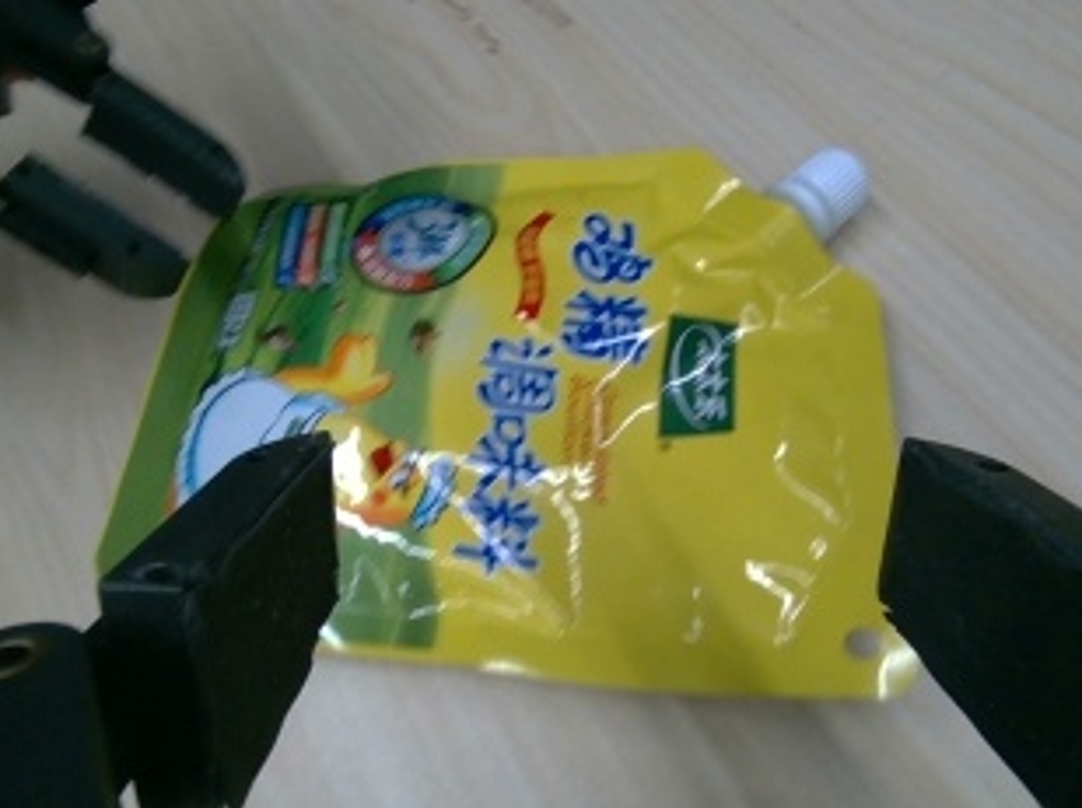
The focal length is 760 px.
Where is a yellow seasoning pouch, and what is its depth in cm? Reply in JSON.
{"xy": [530, 421], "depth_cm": 18.9}
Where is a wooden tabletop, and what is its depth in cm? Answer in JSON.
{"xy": [1055, 211], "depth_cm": 20.4}
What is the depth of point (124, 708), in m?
0.065
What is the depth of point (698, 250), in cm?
20.4
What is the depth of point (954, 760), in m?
0.159
